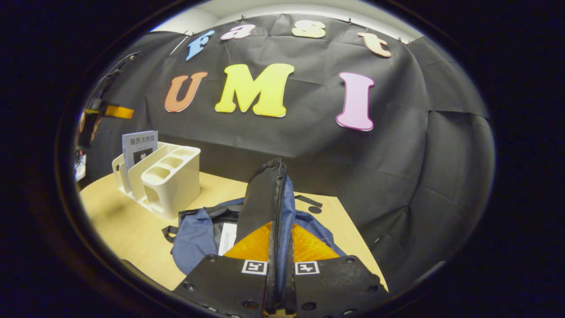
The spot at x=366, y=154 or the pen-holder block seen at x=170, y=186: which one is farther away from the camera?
The spot at x=366, y=154, I'd say.

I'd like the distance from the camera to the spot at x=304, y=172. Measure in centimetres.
63.0 centimetres, roughly.

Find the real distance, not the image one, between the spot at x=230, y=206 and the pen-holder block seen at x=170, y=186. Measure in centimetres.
Close to 18.4 centimetres.

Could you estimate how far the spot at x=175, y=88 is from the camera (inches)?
It's roughly 22.5 inches from the lens.

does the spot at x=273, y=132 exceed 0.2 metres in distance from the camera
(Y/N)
Y

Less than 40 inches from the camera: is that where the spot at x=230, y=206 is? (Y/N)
Y

